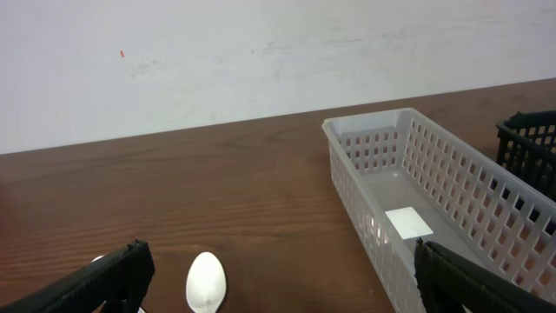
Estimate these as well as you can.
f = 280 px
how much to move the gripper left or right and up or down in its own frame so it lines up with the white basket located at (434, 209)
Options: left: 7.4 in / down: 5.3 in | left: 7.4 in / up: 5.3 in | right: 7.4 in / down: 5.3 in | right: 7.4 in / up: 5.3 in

right: 7.4 in / down: 5.3 in

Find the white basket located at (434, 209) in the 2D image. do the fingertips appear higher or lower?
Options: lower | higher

lower

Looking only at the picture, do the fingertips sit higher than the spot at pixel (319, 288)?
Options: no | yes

yes

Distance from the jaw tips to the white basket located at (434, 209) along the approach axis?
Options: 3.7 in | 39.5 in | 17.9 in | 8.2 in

8.2 in

